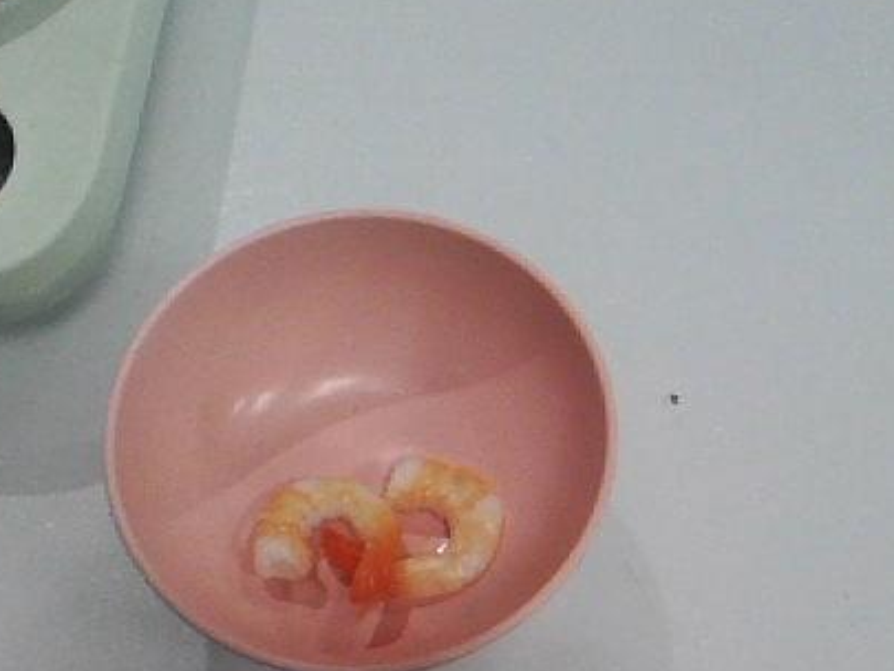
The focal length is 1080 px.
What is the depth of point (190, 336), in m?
0.31
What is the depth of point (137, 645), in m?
0.33
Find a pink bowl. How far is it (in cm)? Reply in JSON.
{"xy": [343, 345], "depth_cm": 33.8}
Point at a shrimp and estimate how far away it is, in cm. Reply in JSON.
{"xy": [431, 484], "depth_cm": 32.7}
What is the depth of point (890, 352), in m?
0.36
